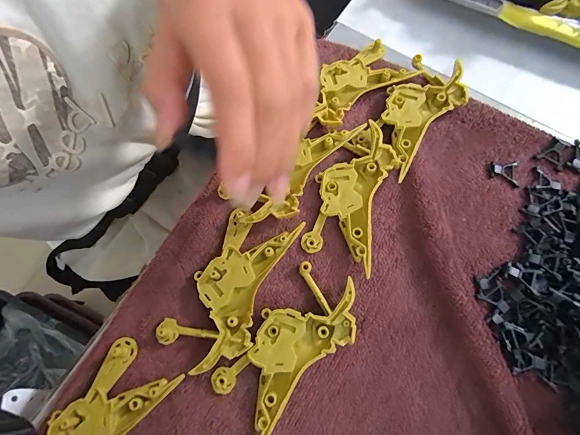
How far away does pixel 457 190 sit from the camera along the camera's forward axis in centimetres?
22.9

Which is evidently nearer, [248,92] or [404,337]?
[248,92]

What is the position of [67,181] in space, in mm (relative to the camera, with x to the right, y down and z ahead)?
(-162, -26, 233)

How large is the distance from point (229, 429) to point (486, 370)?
153 millimetres

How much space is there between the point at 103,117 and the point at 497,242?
0.287 m

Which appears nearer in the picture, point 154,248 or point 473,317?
point 473,317

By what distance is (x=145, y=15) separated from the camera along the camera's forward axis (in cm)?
19.8

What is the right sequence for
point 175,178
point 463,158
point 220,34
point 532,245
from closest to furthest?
point 220,34, point 532,245, point 463,158, point 175,178

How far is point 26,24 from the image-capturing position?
16.4 centimetres

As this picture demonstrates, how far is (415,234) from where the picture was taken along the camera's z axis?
0.709 ft

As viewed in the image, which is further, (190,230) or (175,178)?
(175,178)

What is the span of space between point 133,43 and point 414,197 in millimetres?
212

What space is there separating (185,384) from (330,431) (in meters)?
0.090

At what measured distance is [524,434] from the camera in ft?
0.580

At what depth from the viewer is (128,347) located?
0.197 meters

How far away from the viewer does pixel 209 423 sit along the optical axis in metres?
0.187

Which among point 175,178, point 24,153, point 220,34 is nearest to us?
point 220,34

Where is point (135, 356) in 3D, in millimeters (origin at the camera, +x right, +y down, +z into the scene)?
(-95, 85, 196)

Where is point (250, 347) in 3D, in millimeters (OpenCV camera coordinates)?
(-23, 77, 189)

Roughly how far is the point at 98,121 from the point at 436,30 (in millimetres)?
281

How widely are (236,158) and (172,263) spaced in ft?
0.364

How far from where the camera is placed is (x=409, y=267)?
0.703ft

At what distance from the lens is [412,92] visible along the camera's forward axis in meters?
0.240
